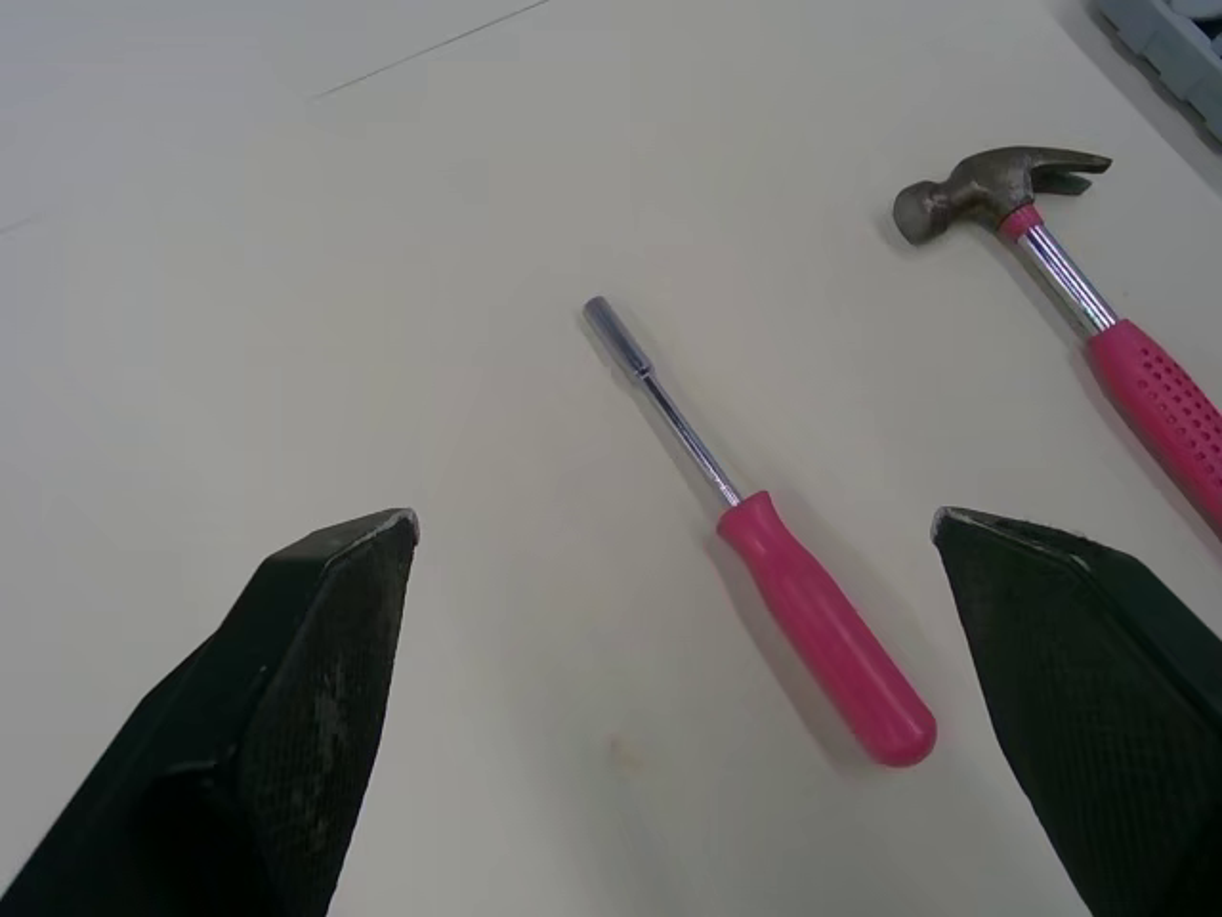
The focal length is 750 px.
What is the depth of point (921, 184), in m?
0.265
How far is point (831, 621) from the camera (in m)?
0.209
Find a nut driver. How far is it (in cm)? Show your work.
Location: (764, 545)
Edge pixels: (589, 300), (917, 760)
Size in the image = √((917 − 589)² + (760 − 300)²) = 565 px
True size ≈ 17.2 cm
Distance = focal length × true size ÷ size in the image = 750 × 17.2 ÷ 565 = 22.8 cm
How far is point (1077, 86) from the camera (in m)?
0.290
